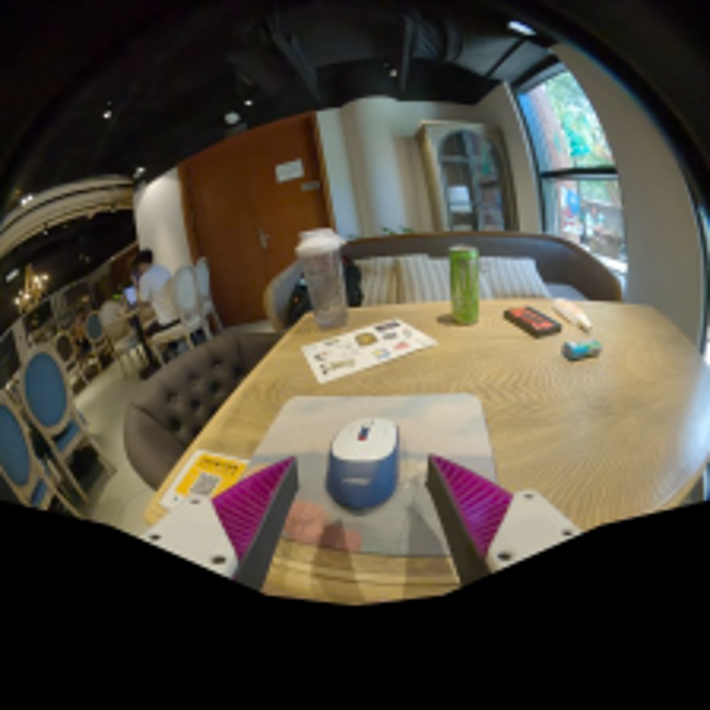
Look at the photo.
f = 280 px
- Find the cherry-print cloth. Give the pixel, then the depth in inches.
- No cherry-print cloth in view, so I can't say.
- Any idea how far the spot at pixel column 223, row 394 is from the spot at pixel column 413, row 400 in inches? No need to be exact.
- 25 inches
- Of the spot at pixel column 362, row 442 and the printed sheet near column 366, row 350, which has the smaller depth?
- The spot at pixel column 362, row 442
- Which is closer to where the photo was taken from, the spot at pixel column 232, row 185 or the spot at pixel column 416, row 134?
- The spot at pixel column 416, row 134
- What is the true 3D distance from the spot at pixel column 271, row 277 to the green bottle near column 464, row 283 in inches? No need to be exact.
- 120 inches
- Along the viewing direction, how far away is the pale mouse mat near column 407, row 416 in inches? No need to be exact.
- 13 inches
